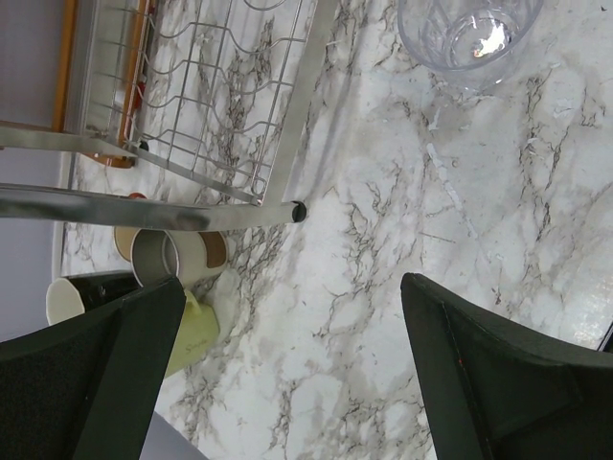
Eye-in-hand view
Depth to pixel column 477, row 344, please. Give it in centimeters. Somewhere near 8 cm.
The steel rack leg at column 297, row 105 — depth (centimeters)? The camera is 31 cm from the steel rack leg at column 297, row 105.
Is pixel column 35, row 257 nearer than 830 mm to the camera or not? Yes.
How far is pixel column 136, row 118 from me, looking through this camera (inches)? 20 in.
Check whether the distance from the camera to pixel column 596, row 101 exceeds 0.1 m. Yes.
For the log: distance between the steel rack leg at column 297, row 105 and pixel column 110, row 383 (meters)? Roughly 0.26 m.
